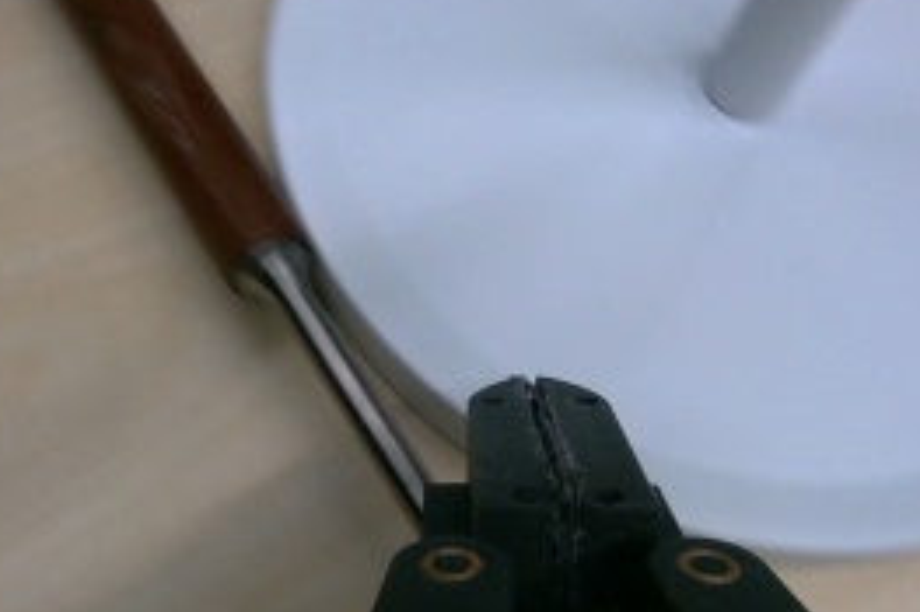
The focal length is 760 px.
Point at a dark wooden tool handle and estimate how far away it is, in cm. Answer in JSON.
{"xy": [215, 169], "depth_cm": 14.0}
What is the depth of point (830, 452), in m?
0.138
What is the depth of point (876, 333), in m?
0.150
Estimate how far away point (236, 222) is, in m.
0.136
